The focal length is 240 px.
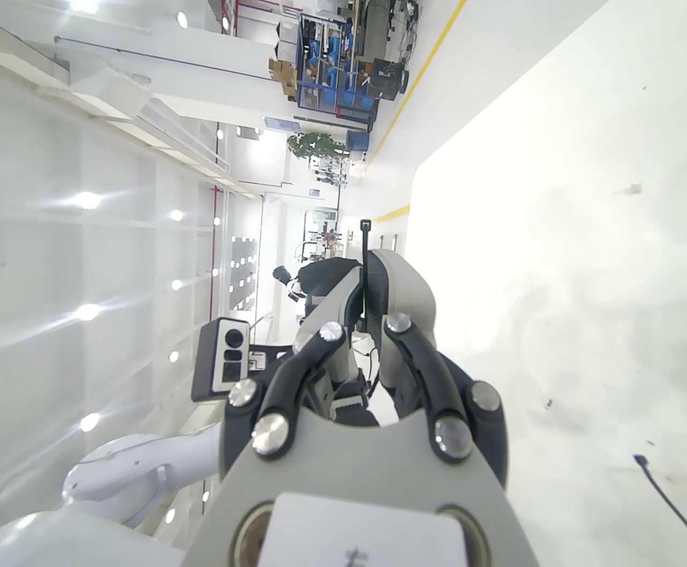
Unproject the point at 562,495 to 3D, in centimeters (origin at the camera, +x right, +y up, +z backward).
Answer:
(17.8, -20.7, -21.4)

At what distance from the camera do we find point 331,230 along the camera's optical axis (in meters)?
6.690

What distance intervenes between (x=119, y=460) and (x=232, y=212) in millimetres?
7361

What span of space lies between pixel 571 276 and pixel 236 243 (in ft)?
25.074

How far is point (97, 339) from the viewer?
3.867m

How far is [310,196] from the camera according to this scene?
686.0 centimetres

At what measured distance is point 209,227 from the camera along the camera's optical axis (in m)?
6.427

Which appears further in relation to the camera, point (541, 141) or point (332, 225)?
point (332, 225)

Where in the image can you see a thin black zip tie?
(366, 239)

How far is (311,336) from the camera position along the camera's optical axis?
0.088 m

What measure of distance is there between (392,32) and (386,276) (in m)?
4.659

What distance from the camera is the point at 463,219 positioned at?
1.351 ft

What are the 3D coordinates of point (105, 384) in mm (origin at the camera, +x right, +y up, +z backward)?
(-4286, -1970, -3958)

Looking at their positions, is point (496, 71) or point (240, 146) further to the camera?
point (240, 146)

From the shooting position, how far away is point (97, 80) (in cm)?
329.7

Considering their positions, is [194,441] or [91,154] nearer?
[194,441]

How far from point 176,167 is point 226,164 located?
1238mm

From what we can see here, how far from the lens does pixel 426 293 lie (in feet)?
0.337
